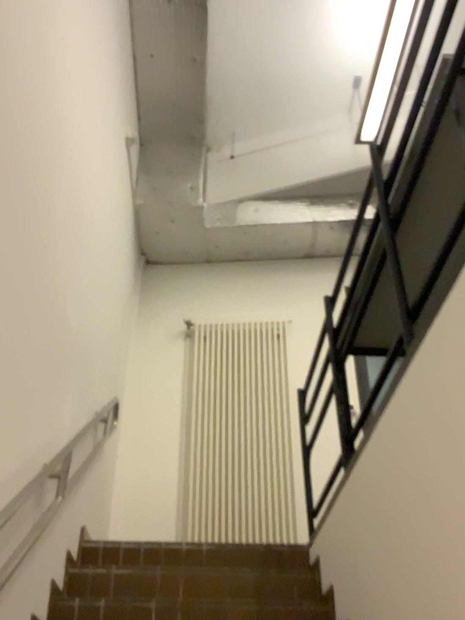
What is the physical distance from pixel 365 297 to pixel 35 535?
5.11 ft

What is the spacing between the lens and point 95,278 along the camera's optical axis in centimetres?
369

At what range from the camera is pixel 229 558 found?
3550mm

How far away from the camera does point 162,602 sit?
9.95 feet

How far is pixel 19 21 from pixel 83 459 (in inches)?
85.9

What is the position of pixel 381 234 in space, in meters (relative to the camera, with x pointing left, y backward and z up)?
(-0.56, -2.59, 0.28)

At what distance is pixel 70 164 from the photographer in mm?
2886

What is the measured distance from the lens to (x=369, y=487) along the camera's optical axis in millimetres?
2395

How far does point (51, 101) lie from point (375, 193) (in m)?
1.24

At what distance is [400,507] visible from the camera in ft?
6.60

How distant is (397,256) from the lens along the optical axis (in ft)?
8.81

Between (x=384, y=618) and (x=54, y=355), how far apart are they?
59.6 inches

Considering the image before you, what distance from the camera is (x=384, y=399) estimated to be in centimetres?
237

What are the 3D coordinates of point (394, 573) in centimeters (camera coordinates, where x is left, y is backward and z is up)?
(-48, -203, -78)

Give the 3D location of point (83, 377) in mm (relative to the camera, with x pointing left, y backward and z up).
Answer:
(731, -3341, -329)

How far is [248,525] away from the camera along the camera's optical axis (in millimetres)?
4605
